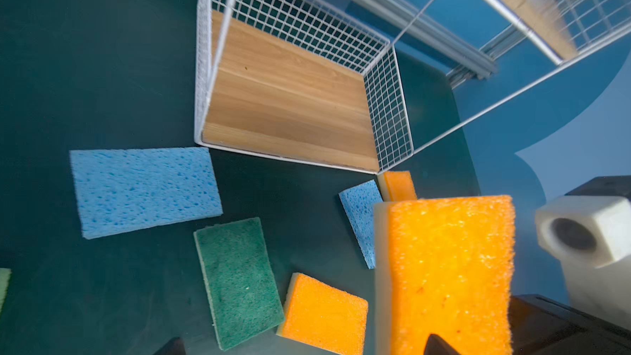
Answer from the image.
* **the blue sponge at pixel [138, 188] left-right relation to gripper:** Left
* **tool tip to the blue sponge at pixel [138, 188] along axis:** 14.5 cm
* **Euclidean distance to the orange sponge at pixel [324, 313] from fingertips:** 20.7 cm
